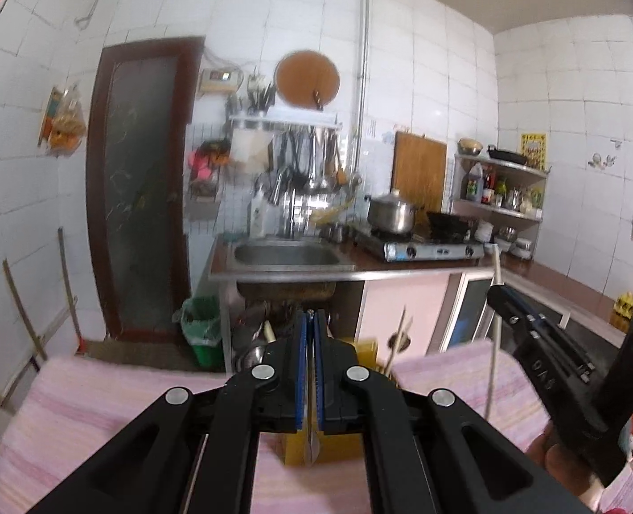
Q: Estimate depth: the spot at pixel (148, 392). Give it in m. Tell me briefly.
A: 0.4 m from the camera.
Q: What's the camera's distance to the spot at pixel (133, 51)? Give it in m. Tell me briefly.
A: Estimated at 1.0 m.
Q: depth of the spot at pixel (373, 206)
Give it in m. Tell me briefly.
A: Close to 1.3 m.
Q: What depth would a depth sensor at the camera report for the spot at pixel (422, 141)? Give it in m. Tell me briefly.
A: 1.6 m, roughly.
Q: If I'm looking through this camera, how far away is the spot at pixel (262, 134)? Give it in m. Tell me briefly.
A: 1.2 m.
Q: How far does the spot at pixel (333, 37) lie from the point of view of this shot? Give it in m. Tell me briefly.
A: Maybe 1.3 m.
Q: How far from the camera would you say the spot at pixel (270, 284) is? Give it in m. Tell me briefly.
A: 1.1 m, roughly.
